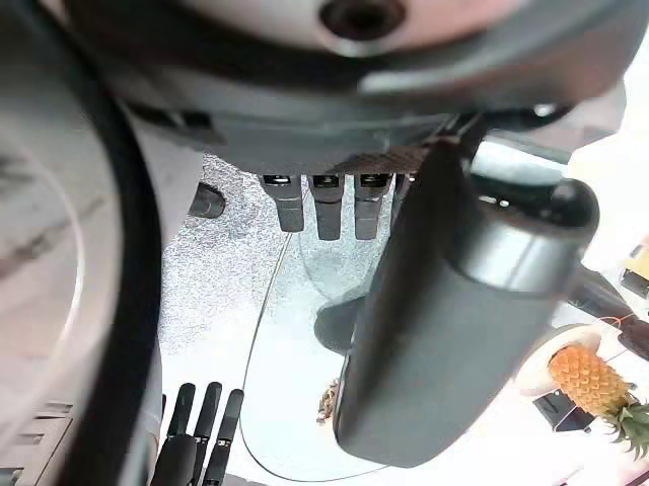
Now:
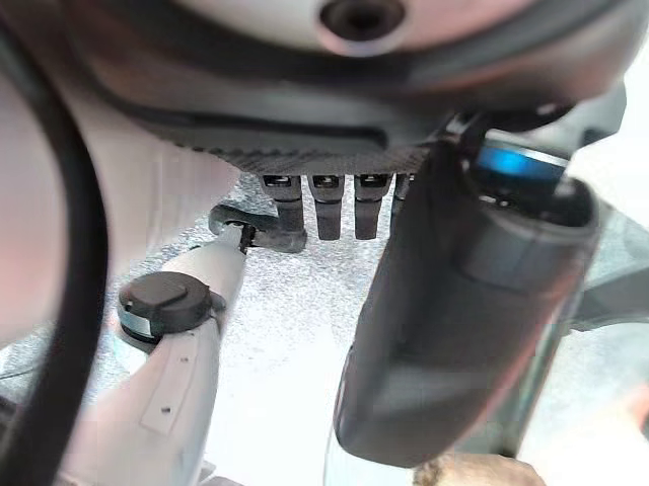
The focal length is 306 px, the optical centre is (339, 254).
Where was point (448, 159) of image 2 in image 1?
on the gripper
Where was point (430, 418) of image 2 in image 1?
on the gripper
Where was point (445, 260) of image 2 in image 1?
on the gripper
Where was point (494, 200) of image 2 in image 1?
on the gripper
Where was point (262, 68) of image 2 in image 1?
on the gripper
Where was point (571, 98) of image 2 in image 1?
on the gripper
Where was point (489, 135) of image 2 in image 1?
on the gripper
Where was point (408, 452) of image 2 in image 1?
on the gripper
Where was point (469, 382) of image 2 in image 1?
on the gripper
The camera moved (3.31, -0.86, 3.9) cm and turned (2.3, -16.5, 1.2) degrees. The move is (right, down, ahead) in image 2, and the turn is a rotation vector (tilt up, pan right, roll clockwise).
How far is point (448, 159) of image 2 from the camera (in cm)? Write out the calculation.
Same point in image 1: it moves with the camera, so can't triangulate
Depth ≈ 5.3 cm
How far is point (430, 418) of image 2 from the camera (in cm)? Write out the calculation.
Same point in image 1: it moves with the camera, so can't triangulate
Depth ≈ 7.2 cm
